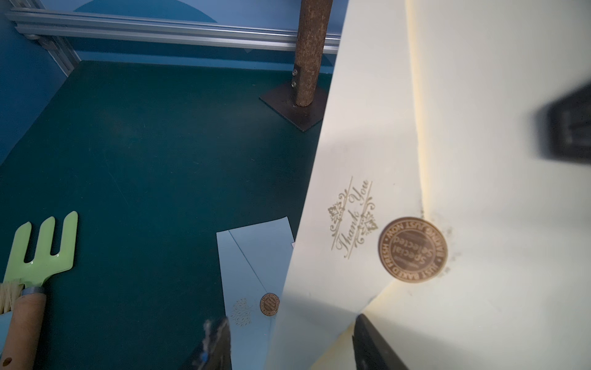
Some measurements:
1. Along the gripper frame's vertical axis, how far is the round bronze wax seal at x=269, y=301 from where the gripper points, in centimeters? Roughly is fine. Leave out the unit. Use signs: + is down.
14
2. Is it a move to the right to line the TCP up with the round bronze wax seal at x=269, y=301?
nope
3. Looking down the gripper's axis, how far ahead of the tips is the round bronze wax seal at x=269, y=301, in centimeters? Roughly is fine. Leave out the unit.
12
